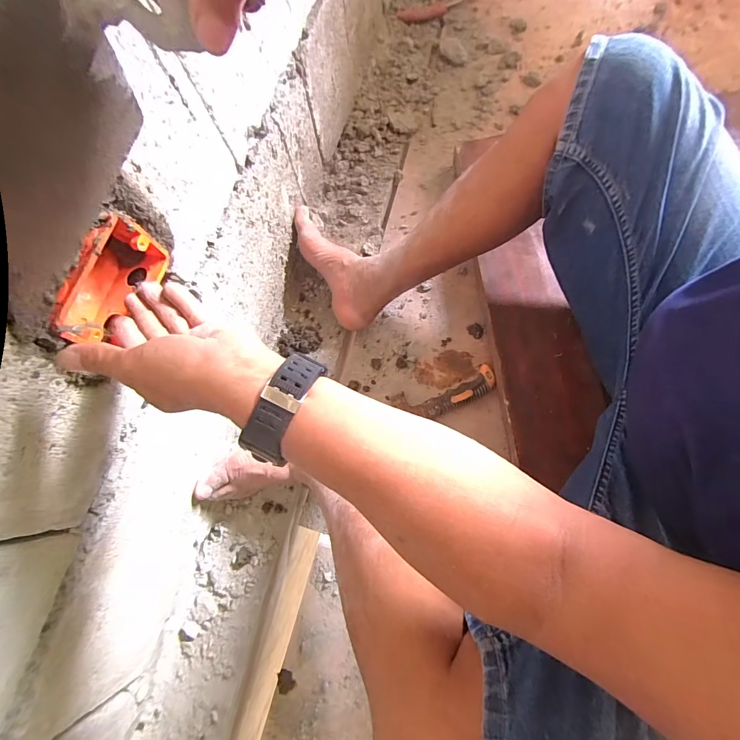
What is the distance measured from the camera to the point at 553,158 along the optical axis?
0.408m

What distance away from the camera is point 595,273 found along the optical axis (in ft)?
1.389

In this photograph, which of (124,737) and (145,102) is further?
(124,737)

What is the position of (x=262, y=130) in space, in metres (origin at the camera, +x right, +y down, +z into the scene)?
(-0.133, -0.298, 0.454)

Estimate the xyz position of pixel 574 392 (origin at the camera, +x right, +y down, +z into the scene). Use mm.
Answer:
(284, 31, 509)

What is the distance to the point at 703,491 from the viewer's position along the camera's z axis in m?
0.222

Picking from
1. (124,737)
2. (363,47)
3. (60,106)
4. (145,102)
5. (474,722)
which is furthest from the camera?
(363,47)

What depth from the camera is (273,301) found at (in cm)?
59.5

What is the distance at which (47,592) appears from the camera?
309 millimetres

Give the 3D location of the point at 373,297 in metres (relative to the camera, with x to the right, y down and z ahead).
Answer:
(0.005, -0.114, 0.574)

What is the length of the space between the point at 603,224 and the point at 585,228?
0.064 feet

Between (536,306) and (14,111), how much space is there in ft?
1.877

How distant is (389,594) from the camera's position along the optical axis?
316 millimetres

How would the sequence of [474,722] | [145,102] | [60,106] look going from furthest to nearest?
1. [145,102]
2. [474,722]
3. [60,106]

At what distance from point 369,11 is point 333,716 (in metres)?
1.178

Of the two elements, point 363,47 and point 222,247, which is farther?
point 363,47

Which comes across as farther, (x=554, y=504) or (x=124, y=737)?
(x=124, y=737)

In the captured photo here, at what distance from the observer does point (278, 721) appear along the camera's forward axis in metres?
0.506

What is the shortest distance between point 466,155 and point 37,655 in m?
0.842

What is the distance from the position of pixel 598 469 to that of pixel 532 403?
6.77 inches

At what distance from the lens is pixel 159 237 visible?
0.336 meters

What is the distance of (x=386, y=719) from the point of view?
10.20 inches

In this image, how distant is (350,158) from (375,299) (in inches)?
13.34
